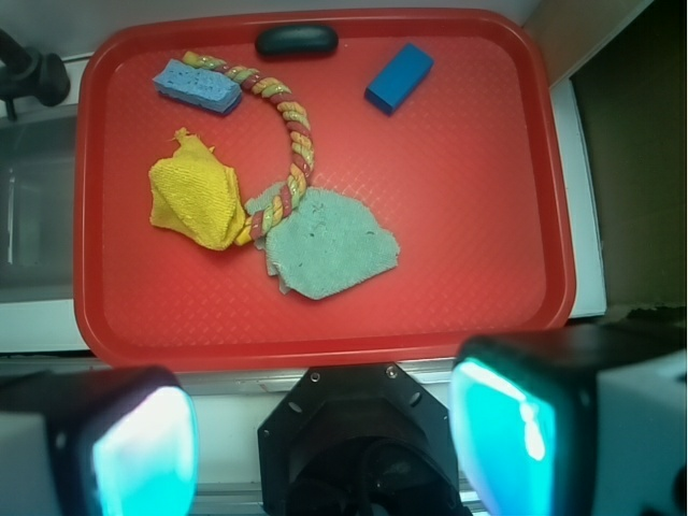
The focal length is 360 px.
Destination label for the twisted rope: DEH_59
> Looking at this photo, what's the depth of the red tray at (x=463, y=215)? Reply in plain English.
The depth of the red tray at (x=463, y=215) is 30.4 centimetres.
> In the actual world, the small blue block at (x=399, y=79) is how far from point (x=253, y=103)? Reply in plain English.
The real-world distance between the small blue block at (x=399, y=79) and point (x=253, y=103) is approximately 13.0 centimetres.
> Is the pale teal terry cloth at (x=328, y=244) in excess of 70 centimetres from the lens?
nope
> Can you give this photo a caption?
A twisted rope, cloths and small blocks lie on a tray seen from above.
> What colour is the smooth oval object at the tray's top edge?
Black
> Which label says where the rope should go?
The rope should go to DEH_59.
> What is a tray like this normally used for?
Carrying food or other items
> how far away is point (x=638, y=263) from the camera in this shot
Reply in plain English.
Point (x=638, y=263) has a depth from the camera of 27.7 centimetres.
